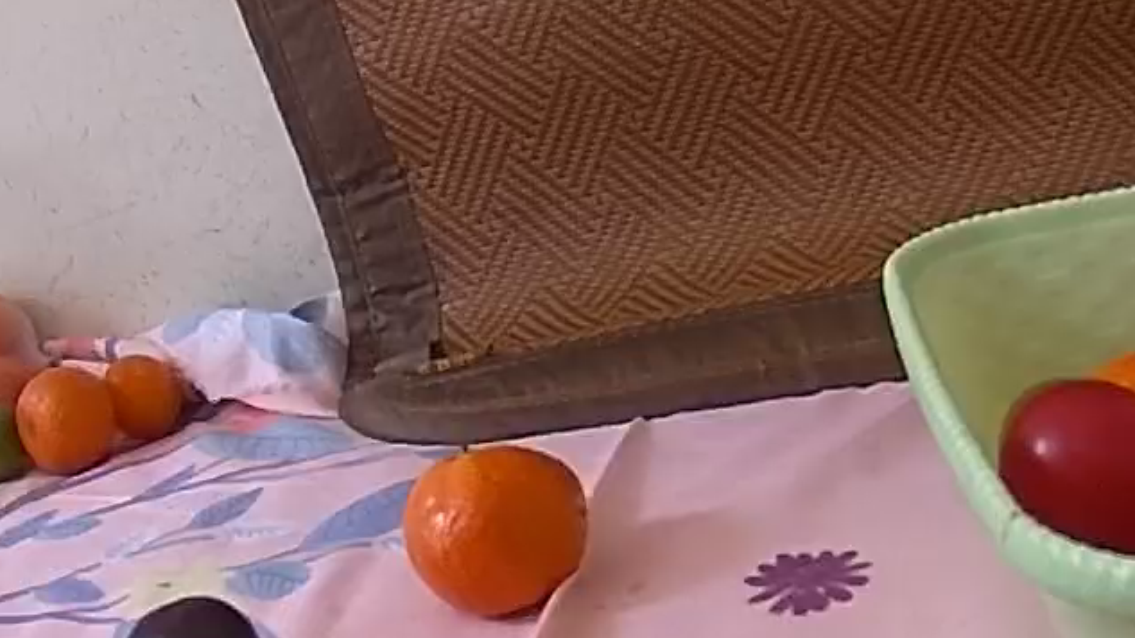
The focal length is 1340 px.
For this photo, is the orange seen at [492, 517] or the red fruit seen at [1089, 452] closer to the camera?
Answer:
The red fruit.
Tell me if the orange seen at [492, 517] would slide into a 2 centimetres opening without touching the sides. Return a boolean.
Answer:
False
